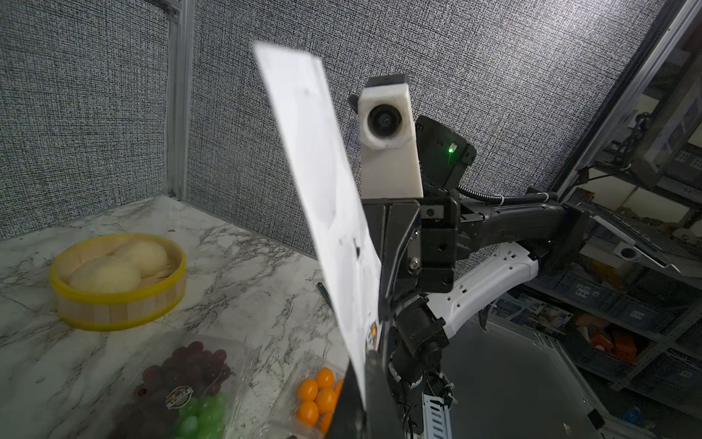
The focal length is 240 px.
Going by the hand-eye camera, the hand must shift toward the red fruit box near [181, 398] down.
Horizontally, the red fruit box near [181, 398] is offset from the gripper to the left.
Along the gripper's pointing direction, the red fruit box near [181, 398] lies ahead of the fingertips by ten centimetres.
